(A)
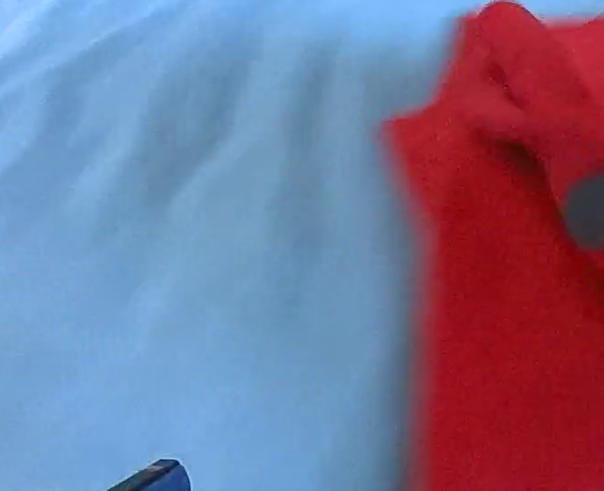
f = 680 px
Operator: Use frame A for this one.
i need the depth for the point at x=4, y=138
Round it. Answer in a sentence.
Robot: The point at x=4, y=138 sits about 11 inches away.
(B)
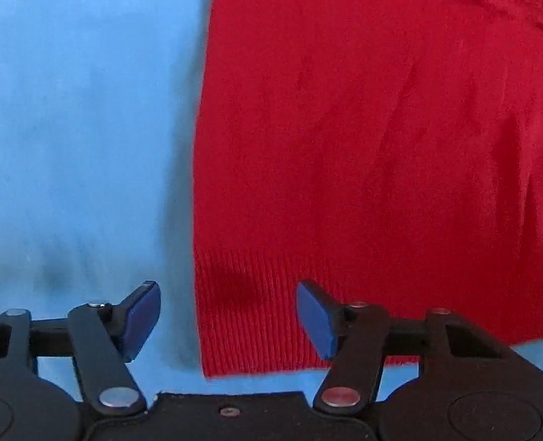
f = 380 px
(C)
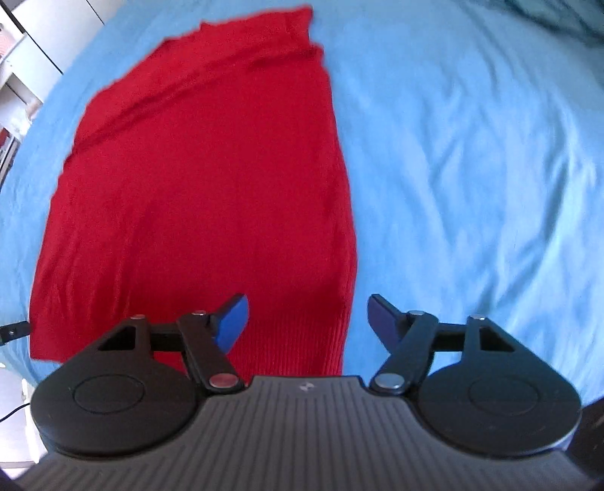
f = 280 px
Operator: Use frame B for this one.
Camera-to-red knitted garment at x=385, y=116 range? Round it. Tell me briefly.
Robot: Close to 9 inches.
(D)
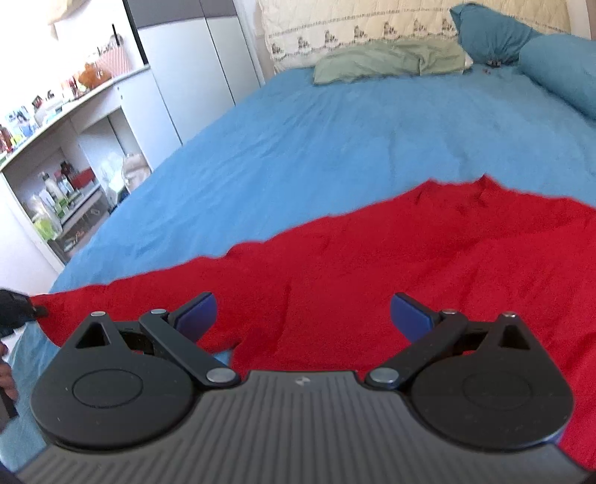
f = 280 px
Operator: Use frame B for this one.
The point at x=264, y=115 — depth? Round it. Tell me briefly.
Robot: Roughly 8 inches.
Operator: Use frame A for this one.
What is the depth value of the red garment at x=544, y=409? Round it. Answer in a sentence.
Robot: The depth is 7 inches.
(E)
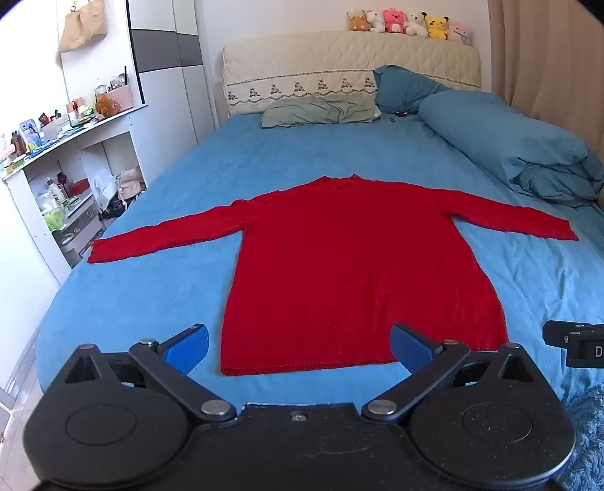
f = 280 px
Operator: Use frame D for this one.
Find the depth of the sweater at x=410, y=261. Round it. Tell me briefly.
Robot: Depth: 11 inches.
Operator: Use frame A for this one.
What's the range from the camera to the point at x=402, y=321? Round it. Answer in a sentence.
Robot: It's 8 inches away.
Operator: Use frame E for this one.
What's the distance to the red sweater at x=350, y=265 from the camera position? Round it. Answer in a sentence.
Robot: The red sweater at x=350, y=265 sits about 19 inches away.
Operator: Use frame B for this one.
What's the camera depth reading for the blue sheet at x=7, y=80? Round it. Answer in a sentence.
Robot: The camera is 8 inches from the blue sheet at x=7, y=80.
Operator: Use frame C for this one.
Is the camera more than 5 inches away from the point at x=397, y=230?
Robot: Yes.
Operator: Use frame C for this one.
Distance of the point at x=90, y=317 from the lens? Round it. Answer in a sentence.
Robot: It's 9 inches away.
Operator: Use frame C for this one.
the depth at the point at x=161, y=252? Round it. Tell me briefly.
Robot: Roughly 9 inches.
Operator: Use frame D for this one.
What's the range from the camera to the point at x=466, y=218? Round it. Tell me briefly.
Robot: About 11 inches from the camera.
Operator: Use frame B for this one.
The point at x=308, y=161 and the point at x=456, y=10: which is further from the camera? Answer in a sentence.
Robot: The point at x=456, y=10 is further.
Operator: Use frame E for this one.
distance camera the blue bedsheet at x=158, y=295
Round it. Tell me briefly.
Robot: Approximately 18 inches.
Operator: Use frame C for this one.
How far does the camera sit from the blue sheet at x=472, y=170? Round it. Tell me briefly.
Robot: 8 inches, roughly.
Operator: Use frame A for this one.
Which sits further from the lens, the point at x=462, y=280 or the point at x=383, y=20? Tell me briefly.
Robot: The point at x=383, y=20, by depth.
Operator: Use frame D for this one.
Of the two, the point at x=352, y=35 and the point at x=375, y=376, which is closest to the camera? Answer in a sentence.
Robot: The point at x=375, y=376 is closer.
